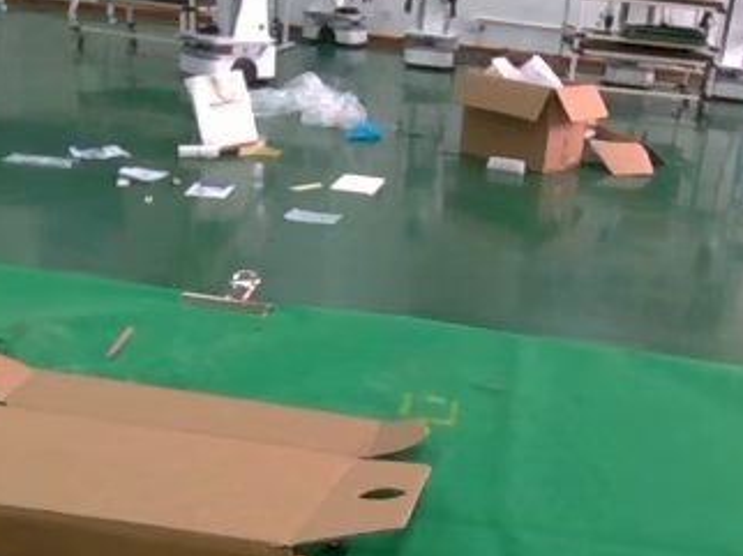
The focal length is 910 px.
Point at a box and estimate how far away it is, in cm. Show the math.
Pixel: (531, 123)
Edge pixels: (463, 115), (587, 132)
Size in pixels = sqrt((587 - 463)^2 + (132 - 115)^2) = 125 px
Actual size ≈ 57.1 cm
Distance from the camera = focal length * actual size / size in pixels = 910 * 57.1 / 125 = 415.7 cm
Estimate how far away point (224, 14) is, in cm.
480.9
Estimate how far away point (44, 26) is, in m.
5.82
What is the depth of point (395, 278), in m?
2.94
